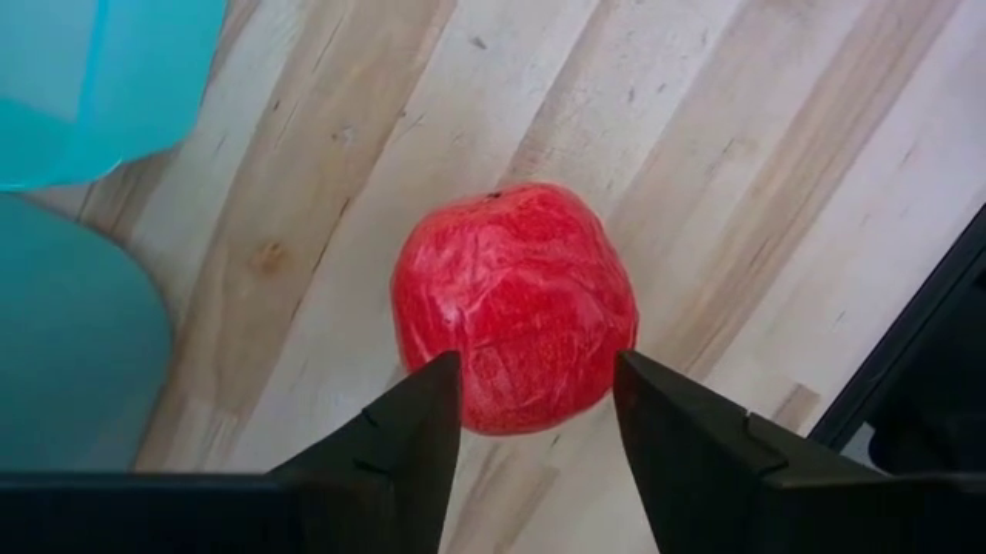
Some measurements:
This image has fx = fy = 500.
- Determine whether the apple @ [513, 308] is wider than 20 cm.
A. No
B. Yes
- A. No
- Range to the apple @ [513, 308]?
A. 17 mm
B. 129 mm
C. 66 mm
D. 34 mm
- B. 129 mm
